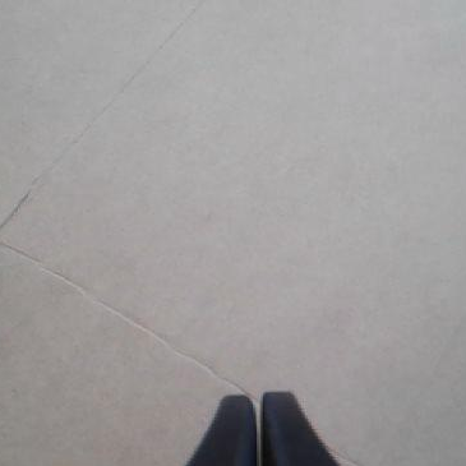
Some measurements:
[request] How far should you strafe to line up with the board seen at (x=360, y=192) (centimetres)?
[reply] 4.7 centimetres right.
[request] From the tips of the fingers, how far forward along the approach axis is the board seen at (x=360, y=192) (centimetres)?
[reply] Around 16.5 centimetres.
